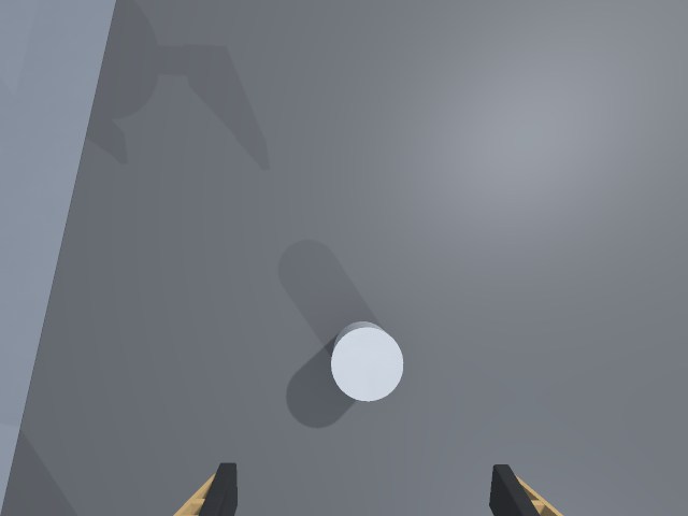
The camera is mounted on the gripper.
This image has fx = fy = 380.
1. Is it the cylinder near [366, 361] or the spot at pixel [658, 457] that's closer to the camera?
The cylinder near [366, 361].
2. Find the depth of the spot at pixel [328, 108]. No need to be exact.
326 millimeters.
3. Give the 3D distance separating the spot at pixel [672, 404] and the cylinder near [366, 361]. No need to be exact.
257 millimeters.
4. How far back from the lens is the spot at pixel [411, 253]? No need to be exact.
313 millimeters.
